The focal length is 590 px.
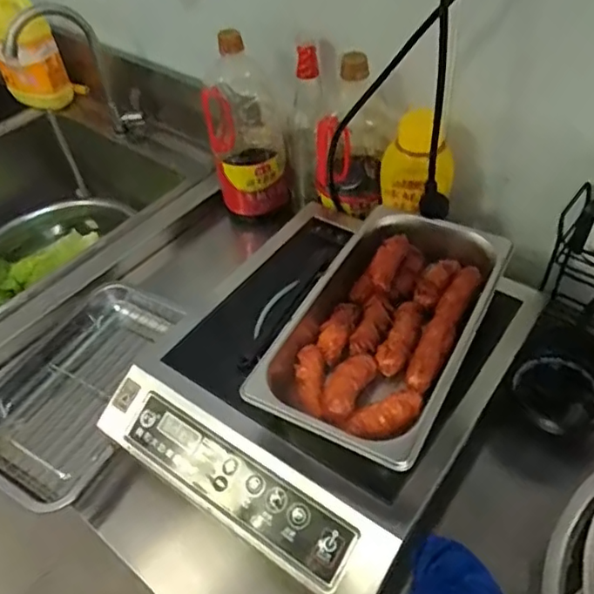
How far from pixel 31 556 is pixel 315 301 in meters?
1.196

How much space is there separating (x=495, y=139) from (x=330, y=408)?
414 millimetres

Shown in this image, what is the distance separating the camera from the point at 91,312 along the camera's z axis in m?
0.863

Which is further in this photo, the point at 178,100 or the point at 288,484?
the point at 178,100

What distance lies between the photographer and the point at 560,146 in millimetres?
758

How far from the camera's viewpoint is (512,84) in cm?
70.0

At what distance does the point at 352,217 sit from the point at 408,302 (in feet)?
0.711

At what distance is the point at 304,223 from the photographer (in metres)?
0.853

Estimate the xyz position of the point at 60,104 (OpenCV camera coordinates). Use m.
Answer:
(-0.539, -0.440, 1.349)

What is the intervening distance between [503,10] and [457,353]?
375 mm

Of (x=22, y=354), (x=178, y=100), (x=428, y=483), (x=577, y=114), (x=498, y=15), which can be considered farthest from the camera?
(x=178, y=100)

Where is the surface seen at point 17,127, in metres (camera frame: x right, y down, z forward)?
(-0.622, -0.377, 1.317)

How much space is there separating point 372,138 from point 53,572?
4.098ft

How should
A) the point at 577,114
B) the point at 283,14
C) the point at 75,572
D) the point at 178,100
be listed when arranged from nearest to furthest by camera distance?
the point at 577,114 → the point at 283,14 → the point at 178,100 → the point at 75,572

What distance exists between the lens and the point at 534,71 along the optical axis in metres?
0.695

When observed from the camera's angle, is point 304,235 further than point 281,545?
Yes

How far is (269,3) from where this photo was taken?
104.9cm

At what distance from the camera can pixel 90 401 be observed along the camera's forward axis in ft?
2.585

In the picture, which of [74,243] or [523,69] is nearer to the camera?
[523,69]

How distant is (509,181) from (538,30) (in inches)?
7.47

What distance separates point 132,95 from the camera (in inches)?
46.32

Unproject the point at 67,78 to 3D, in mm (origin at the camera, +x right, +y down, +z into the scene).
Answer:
(-525, -499, 1353)

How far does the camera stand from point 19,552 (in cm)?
143.3
